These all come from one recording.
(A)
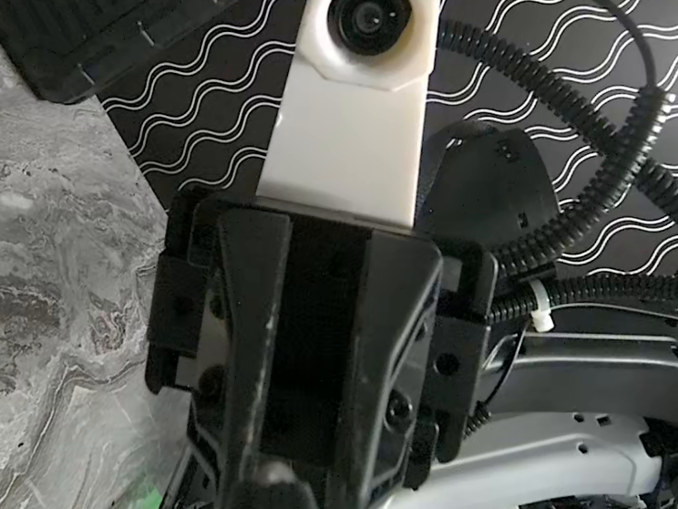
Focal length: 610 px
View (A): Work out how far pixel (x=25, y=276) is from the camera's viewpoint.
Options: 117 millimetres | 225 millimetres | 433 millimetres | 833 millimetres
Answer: 433 millimetres
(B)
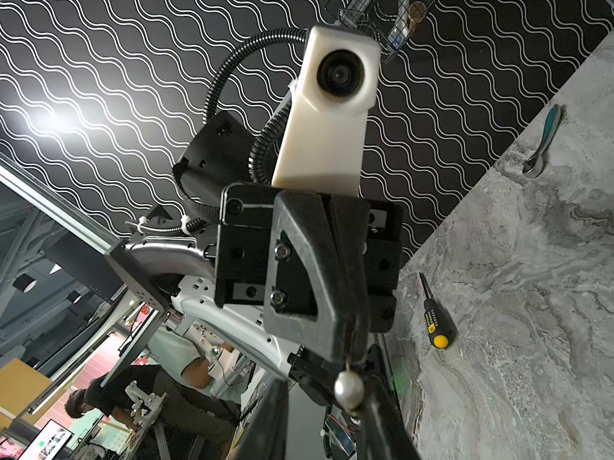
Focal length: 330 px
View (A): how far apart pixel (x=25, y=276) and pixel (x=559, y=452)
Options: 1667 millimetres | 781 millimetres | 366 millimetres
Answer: 366 millimetres
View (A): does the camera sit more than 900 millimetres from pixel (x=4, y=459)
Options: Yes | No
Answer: No
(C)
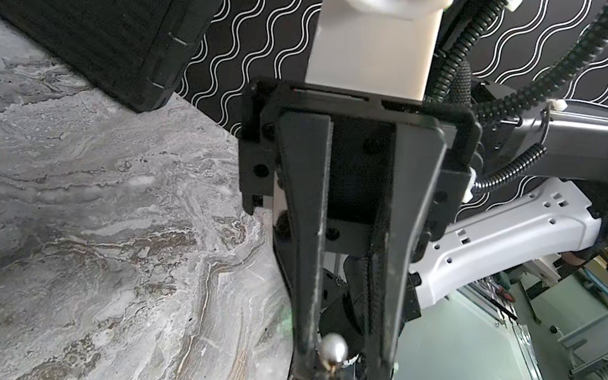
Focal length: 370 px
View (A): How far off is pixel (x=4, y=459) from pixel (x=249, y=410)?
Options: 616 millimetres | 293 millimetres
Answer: 293 millimetres
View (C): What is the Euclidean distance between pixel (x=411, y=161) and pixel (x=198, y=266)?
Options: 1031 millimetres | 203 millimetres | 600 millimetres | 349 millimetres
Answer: 349 millimetres
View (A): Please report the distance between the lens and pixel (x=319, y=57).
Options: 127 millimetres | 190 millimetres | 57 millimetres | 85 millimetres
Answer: 190 millimetres
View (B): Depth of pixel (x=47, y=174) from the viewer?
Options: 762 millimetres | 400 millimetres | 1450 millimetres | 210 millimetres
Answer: 762 millimetres
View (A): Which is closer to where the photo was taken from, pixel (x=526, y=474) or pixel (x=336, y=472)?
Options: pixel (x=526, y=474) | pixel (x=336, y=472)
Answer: pixel (x=336, y=472)
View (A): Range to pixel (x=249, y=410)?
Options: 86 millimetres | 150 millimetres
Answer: 150 millimetres
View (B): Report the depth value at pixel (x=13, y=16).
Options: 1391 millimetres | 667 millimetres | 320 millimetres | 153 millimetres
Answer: 667 millimetres
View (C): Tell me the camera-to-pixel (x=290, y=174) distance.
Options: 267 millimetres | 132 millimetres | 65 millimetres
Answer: 132 millimetres
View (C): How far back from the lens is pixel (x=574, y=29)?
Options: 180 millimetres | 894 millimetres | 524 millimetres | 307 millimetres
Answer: 524 millimetres
